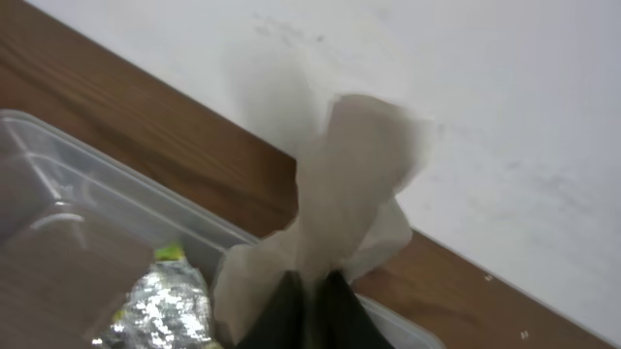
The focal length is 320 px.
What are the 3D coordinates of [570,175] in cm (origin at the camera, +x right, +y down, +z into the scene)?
(21.3, 0.1, 25.9)

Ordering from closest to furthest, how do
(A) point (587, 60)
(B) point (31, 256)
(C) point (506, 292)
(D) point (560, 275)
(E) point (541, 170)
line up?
(A) point (587, 60), (B) point (31, 256), (E) point (541, 170), (D) point (560, 275), (C) point (506, 292)

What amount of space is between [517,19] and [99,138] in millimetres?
352

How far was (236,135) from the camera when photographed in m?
0.36

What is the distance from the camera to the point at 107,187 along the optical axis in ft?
0.71

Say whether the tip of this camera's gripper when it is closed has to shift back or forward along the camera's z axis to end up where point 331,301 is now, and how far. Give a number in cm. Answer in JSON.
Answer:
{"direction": "back", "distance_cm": 2.1}

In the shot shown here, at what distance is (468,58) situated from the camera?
22.4 centimetres

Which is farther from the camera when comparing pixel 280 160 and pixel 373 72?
pixel 280 160

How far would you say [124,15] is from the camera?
31.2 cm

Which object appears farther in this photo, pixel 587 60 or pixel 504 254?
pixel 504 254

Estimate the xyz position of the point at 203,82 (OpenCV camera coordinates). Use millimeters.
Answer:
(-118, -100, 339)

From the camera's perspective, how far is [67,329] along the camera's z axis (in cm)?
21.7

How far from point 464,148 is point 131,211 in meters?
0.28

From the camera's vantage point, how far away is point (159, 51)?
33.0cm

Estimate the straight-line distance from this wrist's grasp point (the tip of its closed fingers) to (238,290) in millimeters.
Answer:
33

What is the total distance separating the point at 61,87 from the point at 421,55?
1.106 feet

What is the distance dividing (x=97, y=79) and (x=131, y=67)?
39 mm

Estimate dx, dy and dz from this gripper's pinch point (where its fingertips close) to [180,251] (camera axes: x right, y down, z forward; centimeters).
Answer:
(-9.5, 2.2, 13.2)

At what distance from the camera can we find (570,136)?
0.23 m

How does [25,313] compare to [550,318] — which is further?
[550,318]

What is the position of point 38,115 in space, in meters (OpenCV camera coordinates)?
(-0.252, -0.054, 0.286)

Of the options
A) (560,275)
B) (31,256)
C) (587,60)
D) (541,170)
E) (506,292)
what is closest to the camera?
(587,60)

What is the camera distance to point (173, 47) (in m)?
0.32

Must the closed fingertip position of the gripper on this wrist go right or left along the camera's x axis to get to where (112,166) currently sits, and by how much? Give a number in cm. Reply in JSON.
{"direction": "left", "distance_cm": 12.8}

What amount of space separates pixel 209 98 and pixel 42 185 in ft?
0.58

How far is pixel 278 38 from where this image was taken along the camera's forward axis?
26.8cm

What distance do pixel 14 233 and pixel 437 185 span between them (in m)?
0.36
